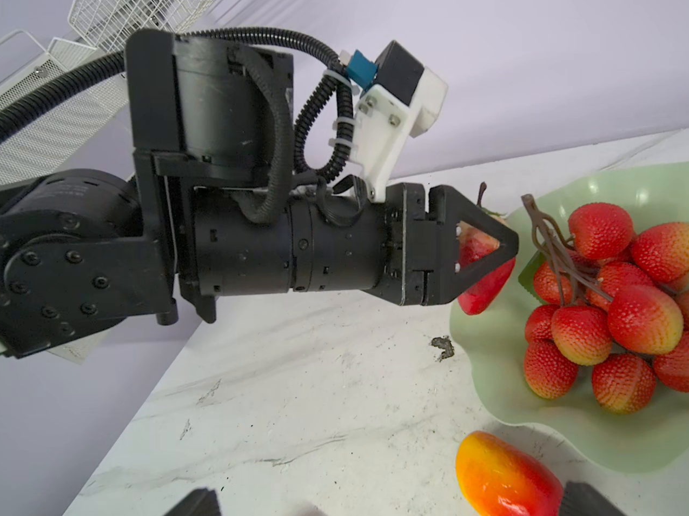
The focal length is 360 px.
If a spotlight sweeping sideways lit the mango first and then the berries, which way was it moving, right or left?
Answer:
Right.
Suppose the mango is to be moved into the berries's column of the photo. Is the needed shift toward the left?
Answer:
No.
